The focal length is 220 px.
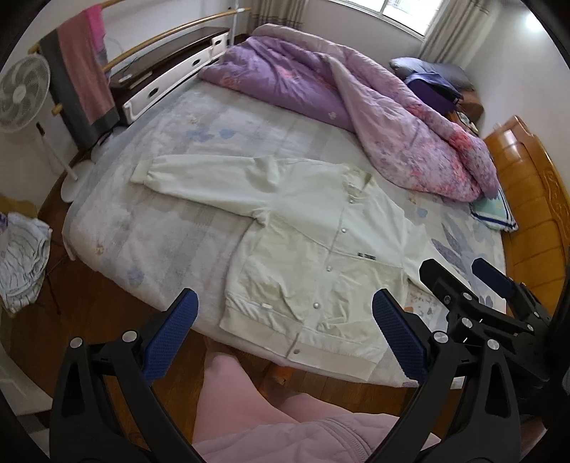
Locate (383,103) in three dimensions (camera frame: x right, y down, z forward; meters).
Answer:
(0.459, -0.590, 0.821)

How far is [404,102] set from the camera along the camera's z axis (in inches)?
35.03

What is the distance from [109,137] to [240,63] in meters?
1.082

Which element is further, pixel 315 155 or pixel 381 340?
pixel 315 155

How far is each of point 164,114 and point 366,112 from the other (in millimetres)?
852

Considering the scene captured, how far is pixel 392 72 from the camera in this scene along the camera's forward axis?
2163mm

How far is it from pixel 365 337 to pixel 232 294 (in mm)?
377

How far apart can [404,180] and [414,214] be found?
0.480 feet

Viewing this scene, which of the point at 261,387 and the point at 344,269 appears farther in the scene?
the point at 261,387

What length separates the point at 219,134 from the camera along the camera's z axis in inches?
29.06

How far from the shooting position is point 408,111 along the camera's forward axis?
846 mm

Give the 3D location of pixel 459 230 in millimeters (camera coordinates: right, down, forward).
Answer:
(830, 3, 802)

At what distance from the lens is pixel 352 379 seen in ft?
1.652

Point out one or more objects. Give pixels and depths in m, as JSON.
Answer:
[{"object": "jacket", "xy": [321, 246], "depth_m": 0.623}]

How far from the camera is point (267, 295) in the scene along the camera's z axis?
52.5 cm

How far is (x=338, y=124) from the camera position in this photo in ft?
2.838

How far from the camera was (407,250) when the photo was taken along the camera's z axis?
0.671 meters

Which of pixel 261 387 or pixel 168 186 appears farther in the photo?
pixel 261 387
